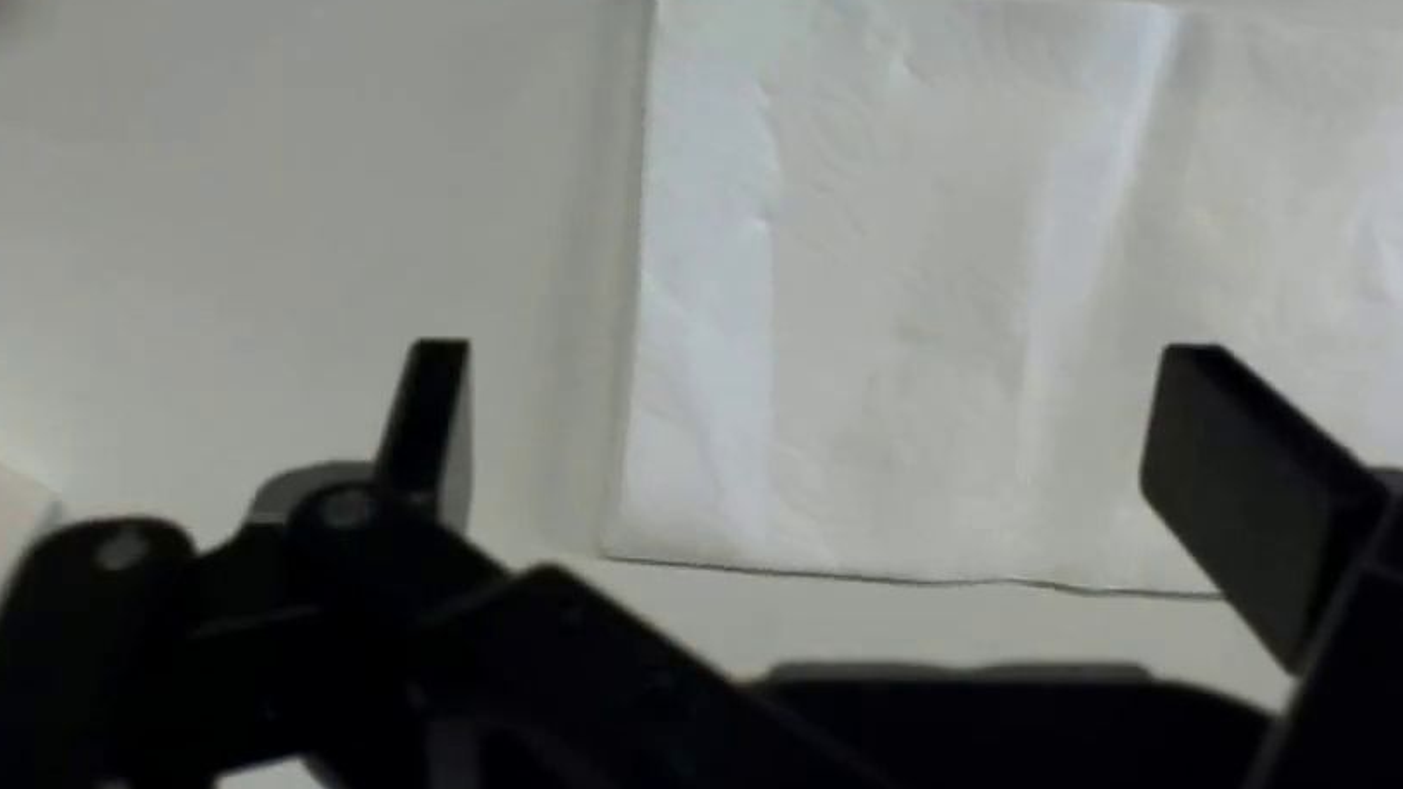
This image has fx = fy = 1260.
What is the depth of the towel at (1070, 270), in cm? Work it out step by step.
Physical size ≈ 18.2 cm
Edge pixels: (1037, 583), (1099, 2)
Apparent size = √((1099 - 1037)² + (583 - 2)²) = 584 px
Depth = focal length × physical size / apparent size = 1260 × 18.2 / 584 = 39.3 cm
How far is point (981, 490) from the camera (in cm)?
39.5
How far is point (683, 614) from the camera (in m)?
0.393
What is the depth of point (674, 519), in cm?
38.4
